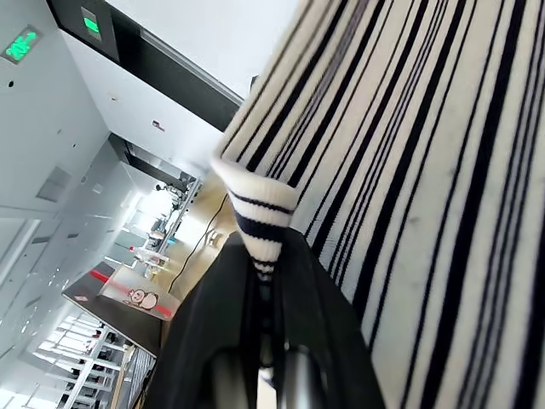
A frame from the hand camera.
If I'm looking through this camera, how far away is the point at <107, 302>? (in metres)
0.569
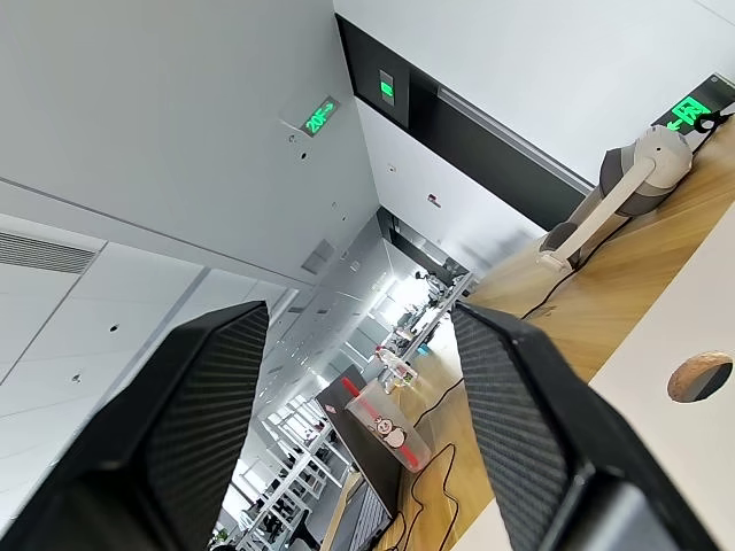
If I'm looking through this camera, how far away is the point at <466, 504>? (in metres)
0.421
